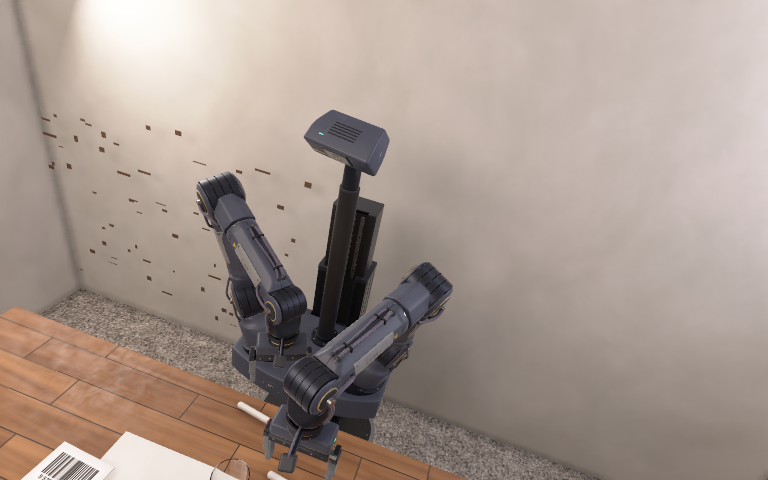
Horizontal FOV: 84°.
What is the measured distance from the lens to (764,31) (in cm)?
108.3

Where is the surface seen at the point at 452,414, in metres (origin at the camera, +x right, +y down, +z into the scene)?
(0.329, 0.837, 2.034)

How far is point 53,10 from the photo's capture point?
1.592 meters

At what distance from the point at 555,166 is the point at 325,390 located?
1.081 meters

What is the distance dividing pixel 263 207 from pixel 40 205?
1113 mm

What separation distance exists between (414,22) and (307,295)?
1196 mm

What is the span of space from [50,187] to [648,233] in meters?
2.516

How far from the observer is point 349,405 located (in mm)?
1181

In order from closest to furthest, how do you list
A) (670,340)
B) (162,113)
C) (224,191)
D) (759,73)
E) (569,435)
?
(224,191) < (759,73) < (670,340) < (162,113) < (569,435)

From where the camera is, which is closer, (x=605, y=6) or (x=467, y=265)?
(x=605, y=6)

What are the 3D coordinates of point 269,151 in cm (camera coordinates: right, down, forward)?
(-44.0, -34.0, 162.8)

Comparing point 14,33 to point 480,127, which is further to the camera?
point 14,33

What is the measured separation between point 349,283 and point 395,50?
2.455ft

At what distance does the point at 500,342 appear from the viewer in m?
1.760

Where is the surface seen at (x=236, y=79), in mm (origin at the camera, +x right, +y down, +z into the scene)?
(-531, -578, 1526)

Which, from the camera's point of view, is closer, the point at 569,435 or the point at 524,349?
the point at 524,349

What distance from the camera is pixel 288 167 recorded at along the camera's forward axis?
163.9 cm

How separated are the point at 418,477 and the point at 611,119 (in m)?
1.136

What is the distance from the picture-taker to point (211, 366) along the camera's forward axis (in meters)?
2.080

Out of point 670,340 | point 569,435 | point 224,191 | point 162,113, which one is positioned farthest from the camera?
point 569,435

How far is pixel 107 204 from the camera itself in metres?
1.991

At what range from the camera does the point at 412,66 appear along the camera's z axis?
134.7cm

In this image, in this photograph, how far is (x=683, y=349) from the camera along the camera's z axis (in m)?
1.555
